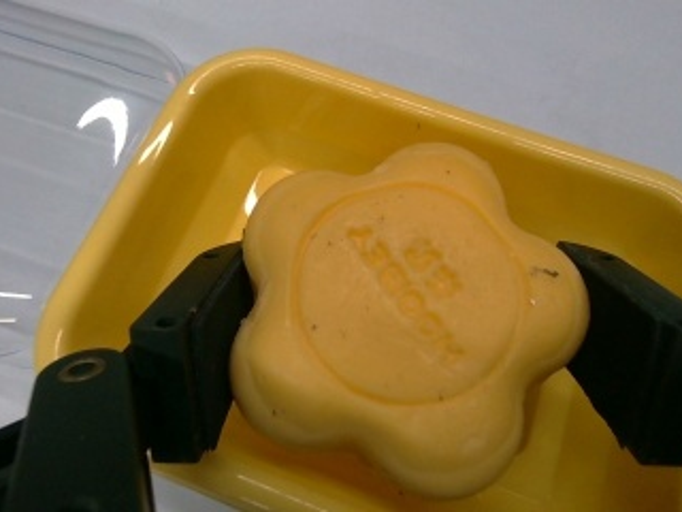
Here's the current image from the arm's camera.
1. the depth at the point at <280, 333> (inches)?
Its depth is about 2.7 in.
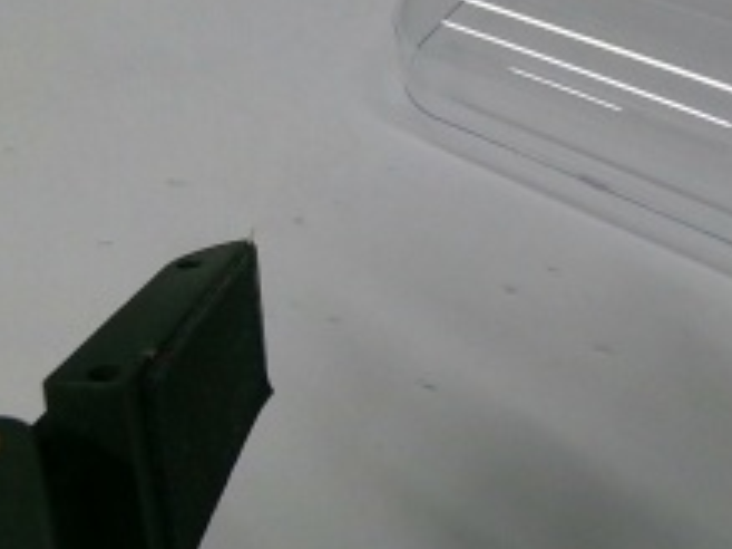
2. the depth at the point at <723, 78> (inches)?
Its depth is about 6.8 in.
